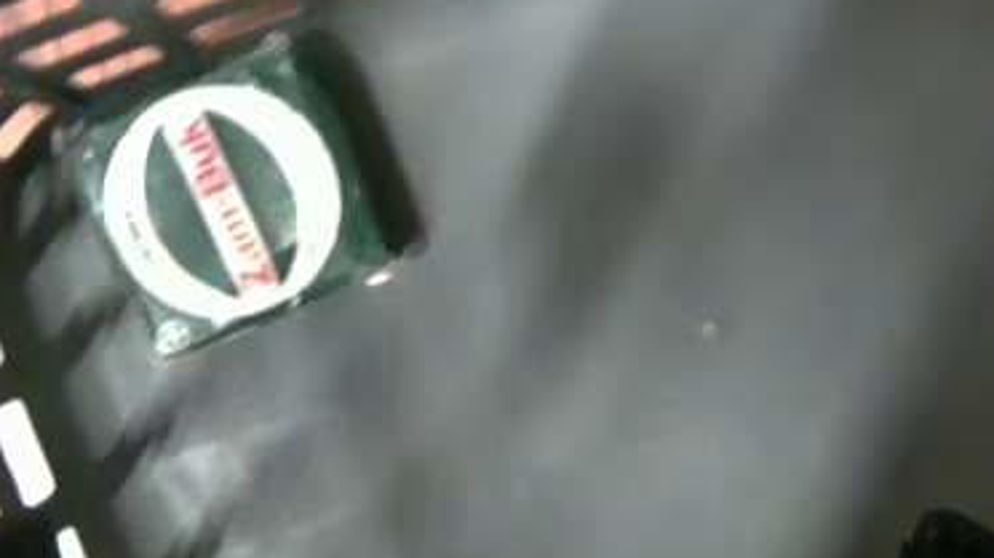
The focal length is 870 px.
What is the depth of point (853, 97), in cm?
24.0
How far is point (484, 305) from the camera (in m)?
0.240
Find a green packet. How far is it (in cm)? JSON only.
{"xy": [209, 169], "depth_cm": 20.7}
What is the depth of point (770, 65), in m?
0.238
